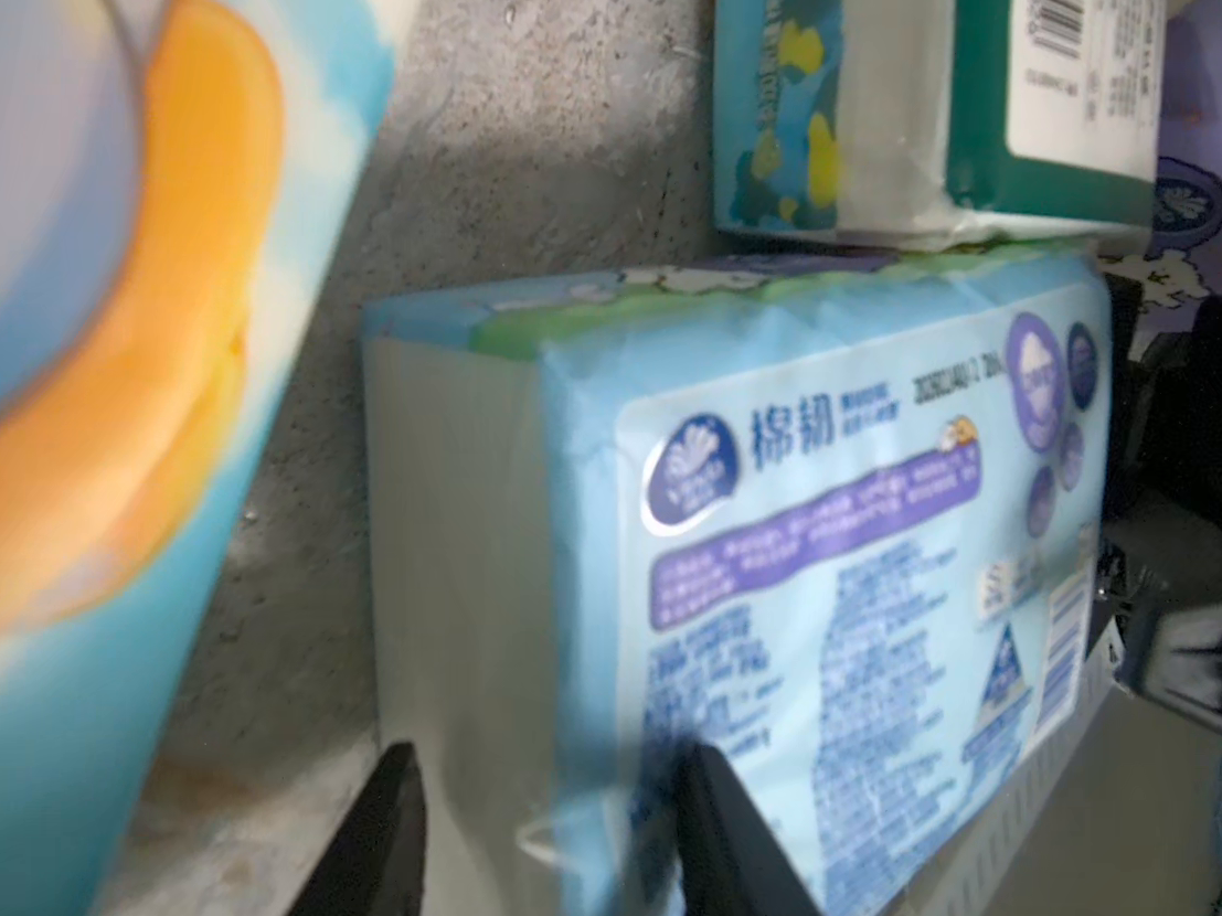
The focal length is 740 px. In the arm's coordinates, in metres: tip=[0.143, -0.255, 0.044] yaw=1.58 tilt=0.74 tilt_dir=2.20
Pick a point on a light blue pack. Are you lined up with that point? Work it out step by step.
Light blue pack: pixel (814, 542)
Where the gripper would land if lowered straight down: (541, 767)
Error right in the picture ≈ 0.030 m
Error up in the picture ≈ 0.027 m
Picture right, in the arm's axes = (cos(yaw), sin(yaw)) = (cos(1.58), sin(1.58)) = (-0.009, 1.000)
Picture up, in the arm's axes = (-sin(yaw), cos(yaw)) = (-1.000, -0.009)
Move = error right · picture right + error up · picture up = 0.030 · (-0.009, 1.000) + 0.027 · (-1.000, -0.009) = (-0.027, 0.030) m
New position = tip + move = (0.143, -0.255) + (-0.027, 0.030) = (0.116, -0.225) m
Distance to move = √((-0.027)² + 0.030²) = 0.040 m
Lined up (within 0.02 m)? 0.040 ≥ 0.02, so no
